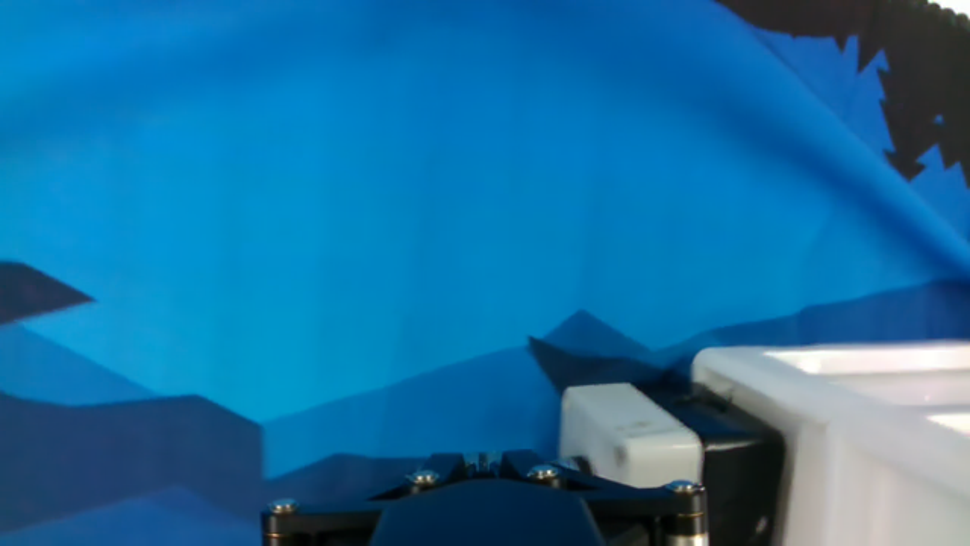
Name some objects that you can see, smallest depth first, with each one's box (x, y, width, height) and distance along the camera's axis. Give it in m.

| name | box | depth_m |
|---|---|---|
| white plastic bin | [693, 343, 277, 203] | 0.233 |
| white plastic block | [559, 384, 144, 103] | 0.261 |

